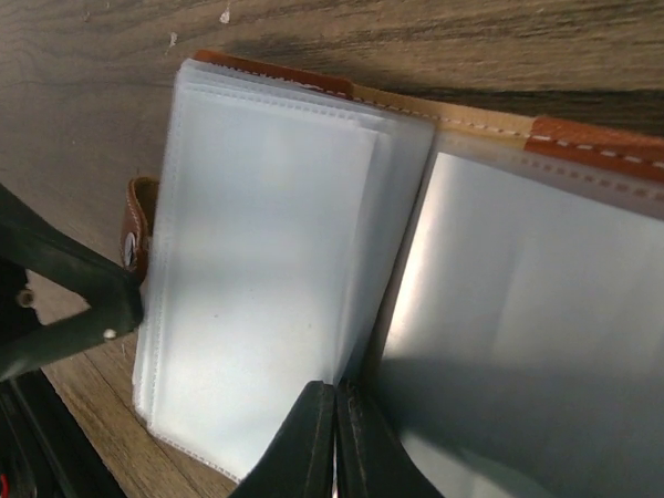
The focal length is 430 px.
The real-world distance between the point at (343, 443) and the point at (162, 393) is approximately 3 in.
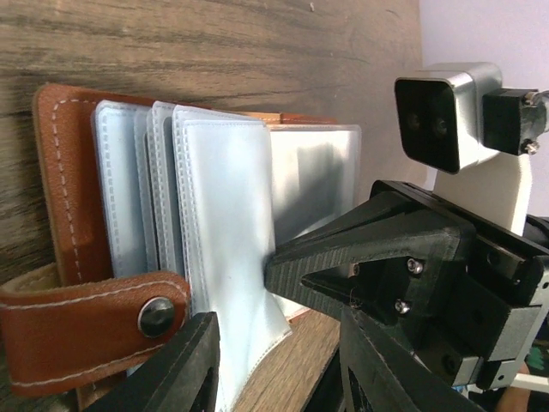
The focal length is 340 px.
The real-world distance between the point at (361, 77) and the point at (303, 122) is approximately 6 in.
